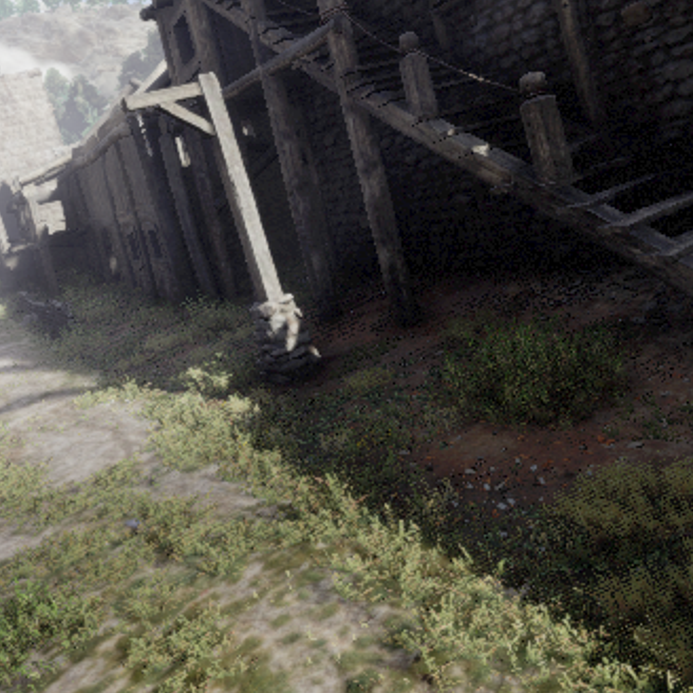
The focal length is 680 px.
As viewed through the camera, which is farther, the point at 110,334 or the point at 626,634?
the point at 110,334

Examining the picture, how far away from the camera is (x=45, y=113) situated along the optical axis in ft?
117

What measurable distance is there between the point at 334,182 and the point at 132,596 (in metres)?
11.6

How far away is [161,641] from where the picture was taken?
4.98 metres

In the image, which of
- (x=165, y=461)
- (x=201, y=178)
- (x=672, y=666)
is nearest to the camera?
(x=672, y=666)

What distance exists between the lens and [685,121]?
30.2ft

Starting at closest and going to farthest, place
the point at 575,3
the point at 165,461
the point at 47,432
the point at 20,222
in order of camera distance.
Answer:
the point at 165,461 → the point at 575,3 → the point at 47,432 → the point at 20,222

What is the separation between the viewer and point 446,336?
408 inches

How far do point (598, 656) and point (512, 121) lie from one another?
7.91 metres

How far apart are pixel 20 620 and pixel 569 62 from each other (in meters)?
9.63

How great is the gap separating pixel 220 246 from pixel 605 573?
545 inches

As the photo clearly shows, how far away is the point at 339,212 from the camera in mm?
15783

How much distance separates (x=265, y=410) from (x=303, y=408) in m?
0.61

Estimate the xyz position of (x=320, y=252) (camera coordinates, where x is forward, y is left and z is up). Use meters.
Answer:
(13.21, 0.59, 1.89)

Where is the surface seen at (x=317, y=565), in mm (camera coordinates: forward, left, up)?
(5469, 270, -1640)

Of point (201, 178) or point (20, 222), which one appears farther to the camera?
point (20, 222)

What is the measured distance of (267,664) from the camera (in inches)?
180

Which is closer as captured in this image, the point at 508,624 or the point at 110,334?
the point at 508,624

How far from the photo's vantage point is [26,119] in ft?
115

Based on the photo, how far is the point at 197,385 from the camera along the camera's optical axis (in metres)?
11.3

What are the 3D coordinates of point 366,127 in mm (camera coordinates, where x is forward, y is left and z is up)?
(10770, -278, 3580)

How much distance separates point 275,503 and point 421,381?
10.5 feet

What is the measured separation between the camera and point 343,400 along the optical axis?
358 inches
